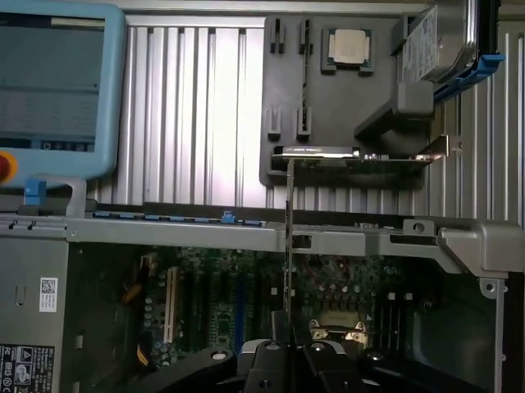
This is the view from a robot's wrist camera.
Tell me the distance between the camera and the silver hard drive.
Roughly 30.0 cm.

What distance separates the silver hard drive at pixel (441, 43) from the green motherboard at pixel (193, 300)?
roughly 37.7 cm

